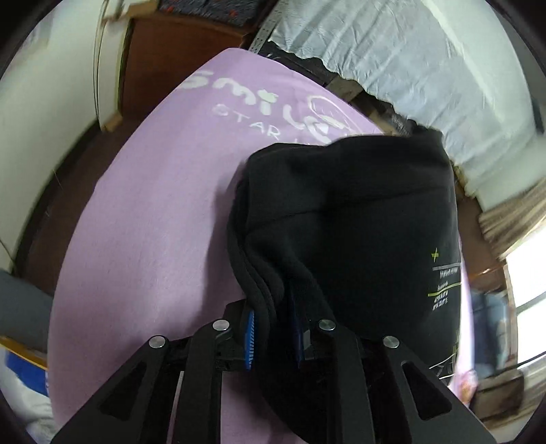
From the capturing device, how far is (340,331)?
0.236 feet

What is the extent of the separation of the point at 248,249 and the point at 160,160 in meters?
0.089

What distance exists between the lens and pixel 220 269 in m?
0.117

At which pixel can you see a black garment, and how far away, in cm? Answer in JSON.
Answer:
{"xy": [358, 222], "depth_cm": 11.9}

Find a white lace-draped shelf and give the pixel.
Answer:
[410, 58]

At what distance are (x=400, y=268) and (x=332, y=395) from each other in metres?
0.082

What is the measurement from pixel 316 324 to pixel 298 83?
1.378ft

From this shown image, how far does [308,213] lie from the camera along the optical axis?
12.8 centimetres

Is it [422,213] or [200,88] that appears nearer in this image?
[422,213]

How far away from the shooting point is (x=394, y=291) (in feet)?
0.323

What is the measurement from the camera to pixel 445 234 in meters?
0.101

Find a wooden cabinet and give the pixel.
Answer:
(177, 51)

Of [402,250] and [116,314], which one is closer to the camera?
[116,314]

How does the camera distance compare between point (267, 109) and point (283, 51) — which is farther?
point (283, 51)

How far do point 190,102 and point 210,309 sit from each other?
18.6 cm

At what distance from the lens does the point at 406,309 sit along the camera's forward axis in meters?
0.095

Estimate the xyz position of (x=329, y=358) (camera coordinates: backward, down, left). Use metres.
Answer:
(-0.062, 0.045, -0.020)

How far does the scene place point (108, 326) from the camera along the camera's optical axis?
71mm

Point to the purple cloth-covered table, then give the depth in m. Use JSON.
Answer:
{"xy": [154, 212], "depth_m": 0.109}

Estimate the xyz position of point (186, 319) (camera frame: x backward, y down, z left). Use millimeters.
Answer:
(-95, 46, 46)

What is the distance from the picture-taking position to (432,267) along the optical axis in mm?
97

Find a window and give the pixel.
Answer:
(526, 273)
